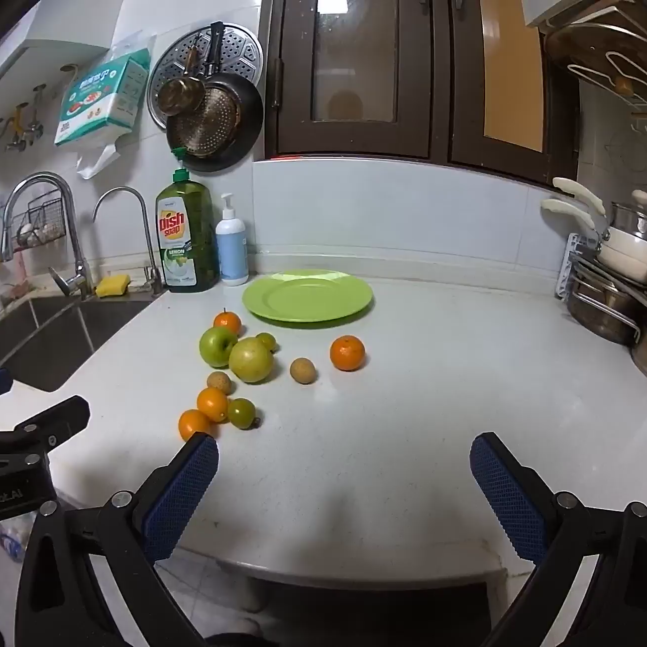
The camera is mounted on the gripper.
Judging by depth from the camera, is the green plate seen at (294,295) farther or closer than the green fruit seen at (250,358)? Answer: Farther.
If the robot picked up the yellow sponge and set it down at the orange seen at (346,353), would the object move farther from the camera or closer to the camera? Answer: Closer.
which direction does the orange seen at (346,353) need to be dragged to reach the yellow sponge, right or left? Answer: Left.
